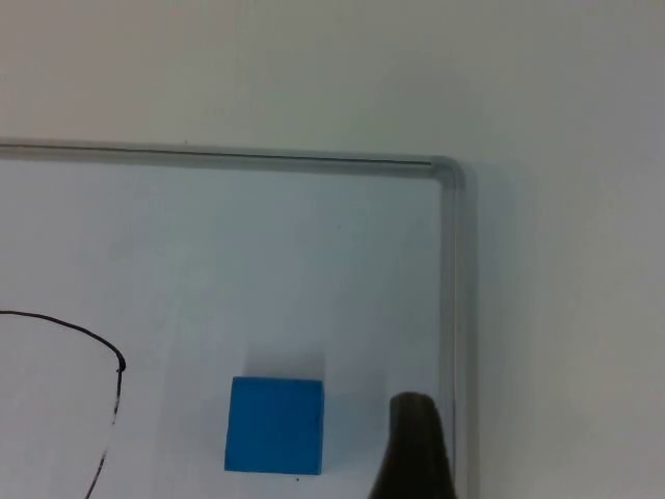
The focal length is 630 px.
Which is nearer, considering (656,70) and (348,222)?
(348,222)

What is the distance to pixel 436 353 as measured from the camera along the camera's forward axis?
0.402m

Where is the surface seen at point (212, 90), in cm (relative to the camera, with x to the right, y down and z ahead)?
(-8.9, -13.3, 48.0)

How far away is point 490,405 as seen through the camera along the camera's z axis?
39.4cm

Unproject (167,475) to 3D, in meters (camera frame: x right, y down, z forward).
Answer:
(-0.098, 0.125, 0.383)

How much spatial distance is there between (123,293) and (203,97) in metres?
0.161

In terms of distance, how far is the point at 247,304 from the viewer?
41.7cm

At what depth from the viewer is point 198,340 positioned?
1.346 feet

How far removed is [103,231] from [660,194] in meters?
0.382

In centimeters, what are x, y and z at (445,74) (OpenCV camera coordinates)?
(8.5, -14.5, 47.6)

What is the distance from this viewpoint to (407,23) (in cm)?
49.4

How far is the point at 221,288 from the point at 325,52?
0.203 metres

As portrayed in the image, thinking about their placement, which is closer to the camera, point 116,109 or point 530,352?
point 530,352

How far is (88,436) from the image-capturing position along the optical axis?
393mm

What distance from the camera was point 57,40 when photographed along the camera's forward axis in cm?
50.3

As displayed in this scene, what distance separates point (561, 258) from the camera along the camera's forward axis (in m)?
0.423

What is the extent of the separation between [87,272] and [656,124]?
0.409 metres

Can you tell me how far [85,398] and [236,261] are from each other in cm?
12.7

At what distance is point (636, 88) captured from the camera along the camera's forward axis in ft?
1.527

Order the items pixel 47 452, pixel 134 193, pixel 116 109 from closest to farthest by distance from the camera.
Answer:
1. pixel 47 452
2. pixel 134 193
3. pixel 116 109

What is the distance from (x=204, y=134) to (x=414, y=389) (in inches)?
9.33

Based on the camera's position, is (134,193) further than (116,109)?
No

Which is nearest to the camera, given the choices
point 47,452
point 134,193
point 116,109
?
point 47,452
